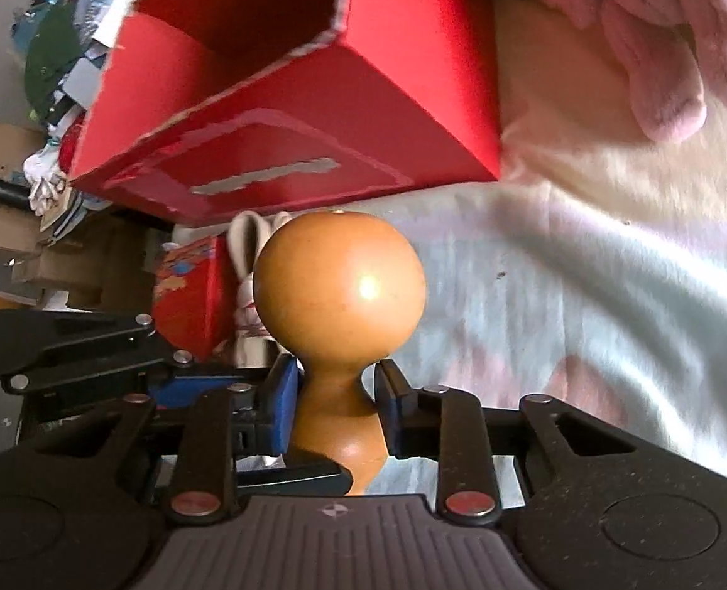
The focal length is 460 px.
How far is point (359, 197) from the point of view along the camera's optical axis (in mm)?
281

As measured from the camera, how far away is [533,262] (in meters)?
0.217

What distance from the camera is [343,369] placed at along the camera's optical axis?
0.435ft

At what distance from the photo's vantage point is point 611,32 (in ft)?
0.557

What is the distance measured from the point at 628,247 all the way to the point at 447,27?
0.133 m

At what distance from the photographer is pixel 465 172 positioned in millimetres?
231

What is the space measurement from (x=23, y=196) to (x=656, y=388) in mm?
1208

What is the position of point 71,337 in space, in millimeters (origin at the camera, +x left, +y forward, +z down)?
(118, 164, 20)

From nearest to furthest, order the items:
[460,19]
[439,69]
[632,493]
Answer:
[632,493]
[439,69]
[460,19]

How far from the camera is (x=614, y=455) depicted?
6.6 cm

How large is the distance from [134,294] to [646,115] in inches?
55.89

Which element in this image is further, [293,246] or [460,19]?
[460,19]

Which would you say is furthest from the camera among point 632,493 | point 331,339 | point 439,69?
point 439,69

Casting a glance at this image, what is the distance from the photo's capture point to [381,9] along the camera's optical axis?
0.151 metres

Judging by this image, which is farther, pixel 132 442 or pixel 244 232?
pixel 244 232

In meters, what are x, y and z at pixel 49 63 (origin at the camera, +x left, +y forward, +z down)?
(0.550, 0.612, -0.397)

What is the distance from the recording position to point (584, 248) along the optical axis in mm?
201

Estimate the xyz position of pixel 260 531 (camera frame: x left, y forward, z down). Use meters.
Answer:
(0.012, 0.053, 0.030)

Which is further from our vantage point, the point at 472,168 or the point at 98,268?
the point at 98,268

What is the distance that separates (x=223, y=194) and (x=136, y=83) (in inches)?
6.83

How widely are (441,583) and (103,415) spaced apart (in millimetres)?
66

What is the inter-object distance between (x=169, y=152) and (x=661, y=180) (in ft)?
0.822

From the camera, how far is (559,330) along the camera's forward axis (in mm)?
203
